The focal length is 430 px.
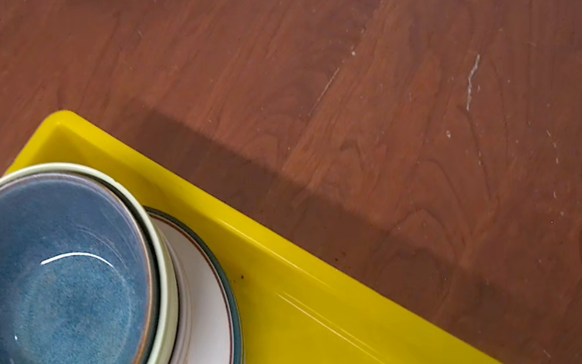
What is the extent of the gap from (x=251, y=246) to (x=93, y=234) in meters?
0.10

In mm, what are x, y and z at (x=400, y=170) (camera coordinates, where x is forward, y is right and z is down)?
(389, 81, -8)

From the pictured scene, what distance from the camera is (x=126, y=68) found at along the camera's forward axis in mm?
440

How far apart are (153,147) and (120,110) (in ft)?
0.19

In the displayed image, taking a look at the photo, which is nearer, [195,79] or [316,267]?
[316,267]

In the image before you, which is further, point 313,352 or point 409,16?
point 409,16

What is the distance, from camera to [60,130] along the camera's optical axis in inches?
11.71

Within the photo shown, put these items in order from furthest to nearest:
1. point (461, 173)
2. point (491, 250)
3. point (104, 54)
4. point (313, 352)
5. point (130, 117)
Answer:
point (104, 54)
point (130, 117)
point (461, 173)
point (491, 250)
point (313, 352)

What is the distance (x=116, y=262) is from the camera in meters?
0.26

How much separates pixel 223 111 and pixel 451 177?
0.641 ft

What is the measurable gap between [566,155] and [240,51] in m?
0.27

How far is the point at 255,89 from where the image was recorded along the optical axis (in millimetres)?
424

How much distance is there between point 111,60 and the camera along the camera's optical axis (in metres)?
0.45

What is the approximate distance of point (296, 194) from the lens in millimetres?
381

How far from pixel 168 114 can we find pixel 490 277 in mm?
290

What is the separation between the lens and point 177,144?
1.317 ft

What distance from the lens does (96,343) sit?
0.24 meters

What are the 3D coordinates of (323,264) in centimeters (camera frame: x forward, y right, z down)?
(25.4, 1.5, 4.3)

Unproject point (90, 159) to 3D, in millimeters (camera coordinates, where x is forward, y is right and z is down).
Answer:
(309, -154, -18)

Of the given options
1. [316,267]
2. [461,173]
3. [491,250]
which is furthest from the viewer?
[461,173]

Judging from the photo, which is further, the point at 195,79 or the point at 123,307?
the point at 195,79

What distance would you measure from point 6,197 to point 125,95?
0.22 meters

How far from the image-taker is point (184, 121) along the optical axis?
41.2cm
